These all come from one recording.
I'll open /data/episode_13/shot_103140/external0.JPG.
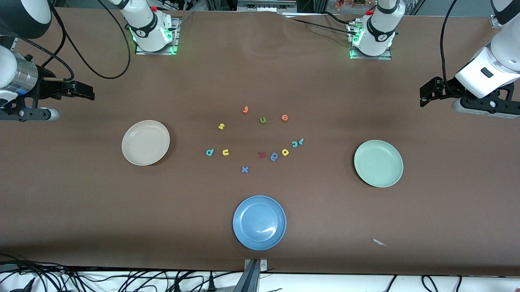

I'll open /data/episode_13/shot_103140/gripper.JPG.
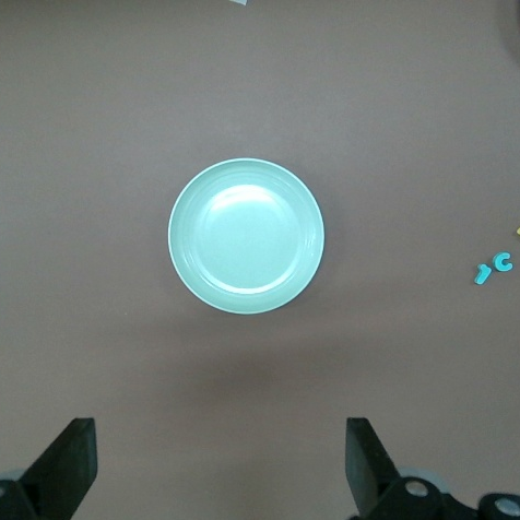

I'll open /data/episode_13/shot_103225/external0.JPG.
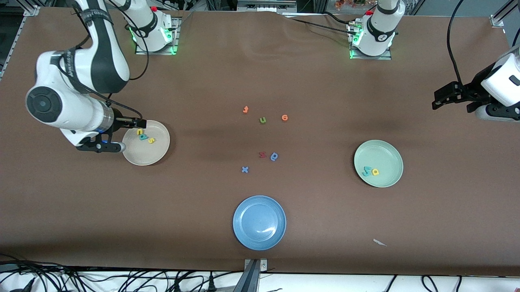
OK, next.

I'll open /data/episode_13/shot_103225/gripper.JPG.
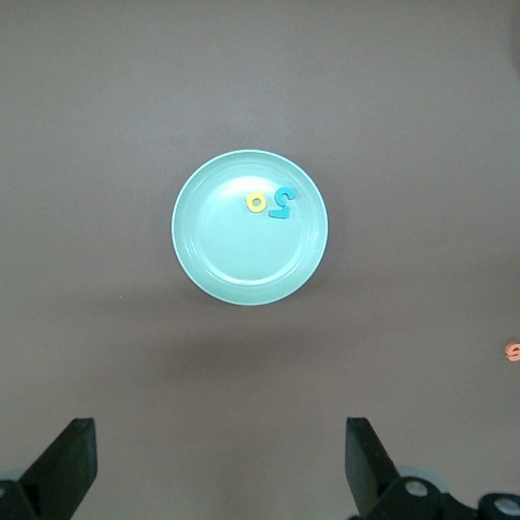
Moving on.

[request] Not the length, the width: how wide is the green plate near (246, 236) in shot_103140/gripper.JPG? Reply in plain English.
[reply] Roughly 201 millimetres.
